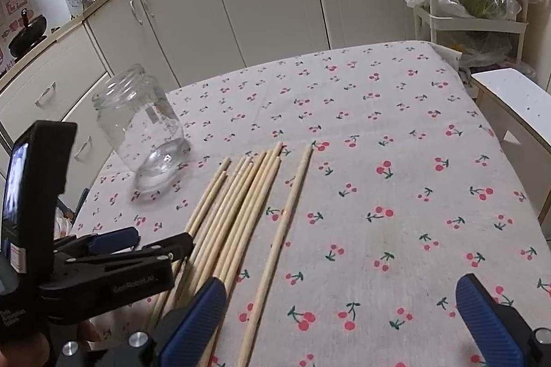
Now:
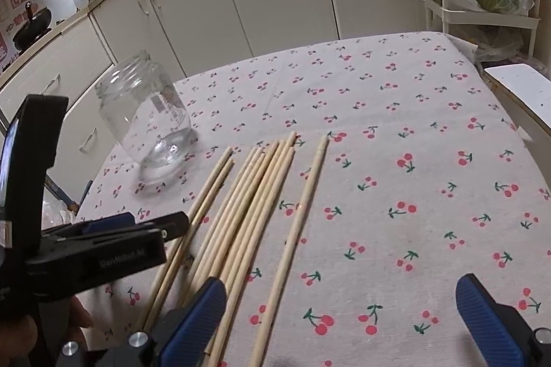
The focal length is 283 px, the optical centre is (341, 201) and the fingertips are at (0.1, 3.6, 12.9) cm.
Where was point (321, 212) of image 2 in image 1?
[305, 217]
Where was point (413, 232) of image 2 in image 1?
[390, 235]
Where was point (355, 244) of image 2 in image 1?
[335, 246]
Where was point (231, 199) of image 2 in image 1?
[221, 206]
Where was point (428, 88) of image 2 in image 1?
[409, 96]
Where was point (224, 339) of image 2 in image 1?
[215, 335]
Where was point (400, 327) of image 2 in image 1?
[377, 323]
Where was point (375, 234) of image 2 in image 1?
[354, 236]
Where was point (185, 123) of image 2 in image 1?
[178, 134]
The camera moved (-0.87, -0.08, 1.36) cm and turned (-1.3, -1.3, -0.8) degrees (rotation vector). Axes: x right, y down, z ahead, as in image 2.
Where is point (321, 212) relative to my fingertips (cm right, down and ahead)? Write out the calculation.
In image 1: (305, 217)
Lens distortion: small
Without the rotation = (305, 217) rotated by (1.3, 1.3, 0.8) degrees = (311, 210)
Disparity in x = 311 − 321 = -10 px
Pixels from centre = 311 − 341 = -30 px
Depth = (focal length × move right − pixels from centre × move ahead) / disparity = (283 × (-0.87) − (-30) × 1.36) / (-10) = (-246.21 − (-40.8)) / (-10) = -205.41 / (-10) = 20.5 cm
Right of the camera = (x − centre x) × depth / focal length = (321 − 341) × 20.5 / 283 = -1.4 cm
Down from the camera = (y − centre y) × depth / focal length = (212 − 201) × 20.5 / 283 = 0.8 cm
From the fingertips = (right, down, depth) − fingertips = (-1.4, 0.8, 20.5) − (0.1, 3.6, 12.9) = (-1.5, -2.8, 7.6) cm
Between the fingers? no
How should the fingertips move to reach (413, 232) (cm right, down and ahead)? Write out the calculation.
In image 1: (390, 235)
Lens distortion: too large to triangulate
Estimated depth ≈ 17.3 cm
Right of the camera ≈ 4.6 cm
Down from the camera ≈ 2.0 cm
From the fingertips = (right, down, depth) − fingertips = (4.6, 2.0, 17.3) − (0.1, 3.6, 12.9) = (4.5, -1.6, 4.4) cm
Between the fingers? no
